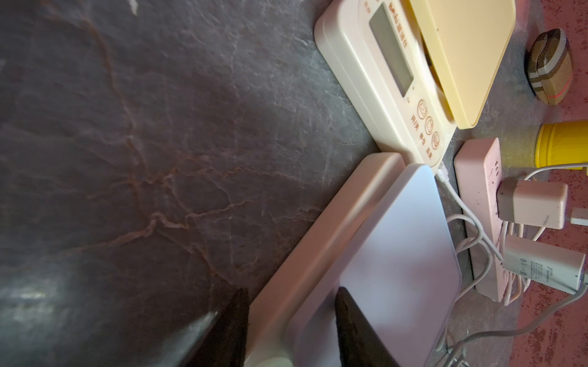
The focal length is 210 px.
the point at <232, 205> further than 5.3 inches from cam No
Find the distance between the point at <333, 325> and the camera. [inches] About 3.7 inches from the camera.
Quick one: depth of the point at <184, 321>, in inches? Approximately 3.5 inches.
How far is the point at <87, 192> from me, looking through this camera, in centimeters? That's 6.9 centimeters.
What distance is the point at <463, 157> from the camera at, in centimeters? The point at <463, 157> sits about 21.6 centimeters away.
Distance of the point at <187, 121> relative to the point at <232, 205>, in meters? Best guess: 0.038 meters.
